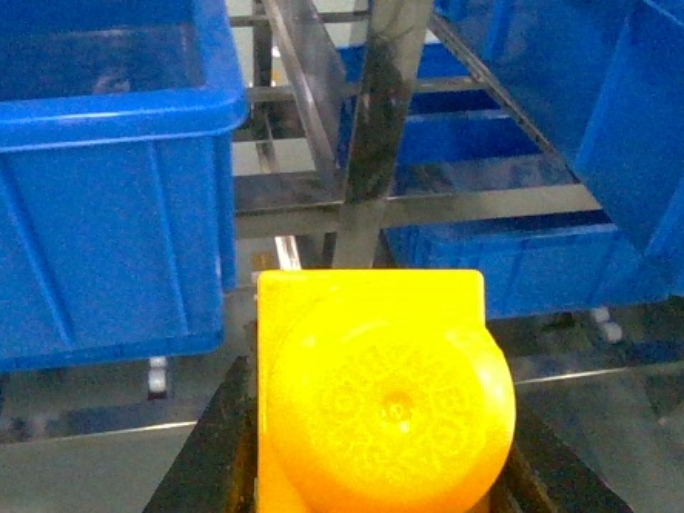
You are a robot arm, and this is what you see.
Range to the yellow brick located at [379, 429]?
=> I'd estimate 66 mm.
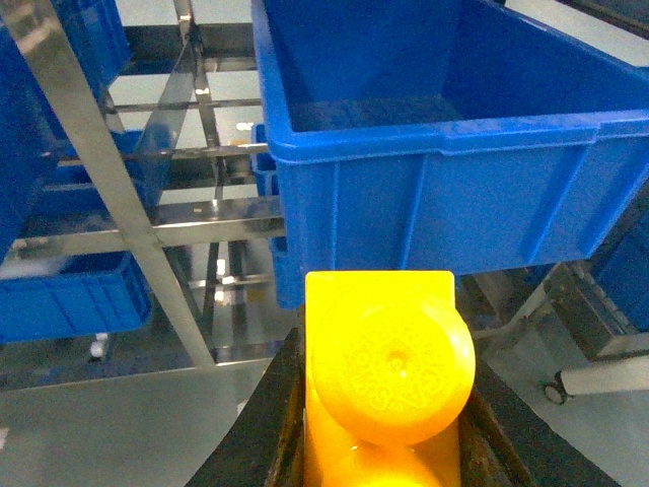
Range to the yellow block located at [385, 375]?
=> I'd estimate 66 mm.
